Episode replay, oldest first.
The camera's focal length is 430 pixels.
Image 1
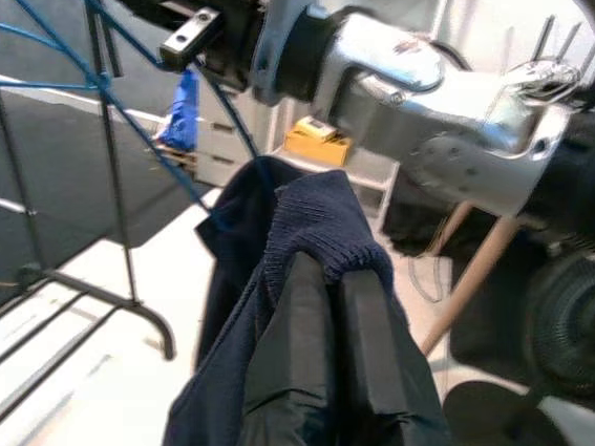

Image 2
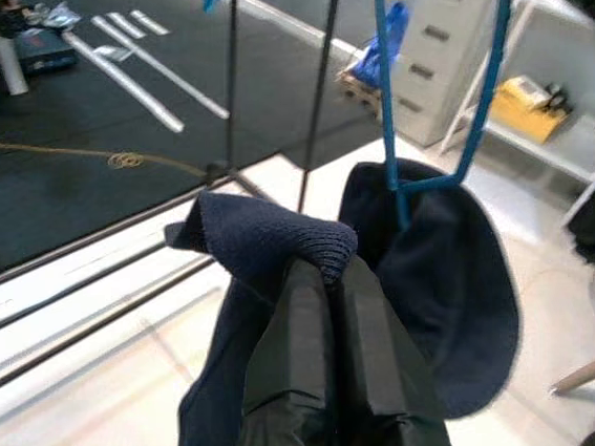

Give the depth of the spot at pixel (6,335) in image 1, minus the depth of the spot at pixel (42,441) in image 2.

24.0 cm

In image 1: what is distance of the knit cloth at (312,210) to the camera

About 10.9 cm

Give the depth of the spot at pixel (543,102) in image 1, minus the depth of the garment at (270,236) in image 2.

11.0 cm

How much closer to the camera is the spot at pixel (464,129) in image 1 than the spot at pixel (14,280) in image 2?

76.2 cm

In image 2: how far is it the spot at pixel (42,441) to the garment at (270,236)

About 88.7 cm

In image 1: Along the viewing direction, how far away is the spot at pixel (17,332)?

About 101.0 cm

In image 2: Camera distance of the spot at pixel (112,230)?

About 108.5 cm

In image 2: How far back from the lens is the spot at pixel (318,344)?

About 6.7 cm

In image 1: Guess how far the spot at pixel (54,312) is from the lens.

About 105.8 cm

